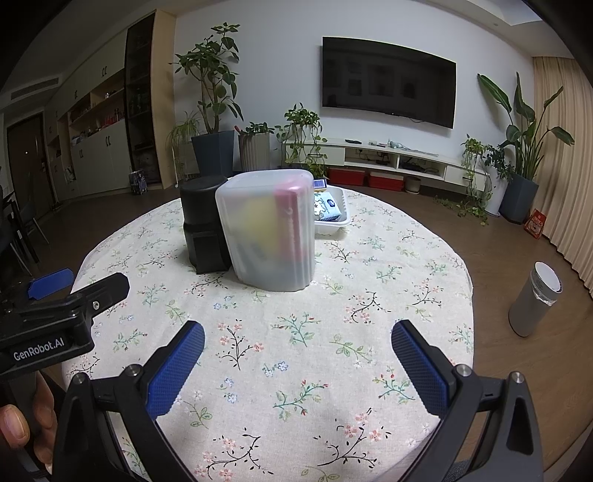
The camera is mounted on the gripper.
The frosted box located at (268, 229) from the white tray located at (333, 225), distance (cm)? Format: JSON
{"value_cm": 14.9}

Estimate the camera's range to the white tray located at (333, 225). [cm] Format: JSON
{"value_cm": 35.0}

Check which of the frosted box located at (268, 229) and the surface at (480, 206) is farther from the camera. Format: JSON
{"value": "surface at (480, 206)"}

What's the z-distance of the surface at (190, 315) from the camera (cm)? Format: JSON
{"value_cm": 23.2}

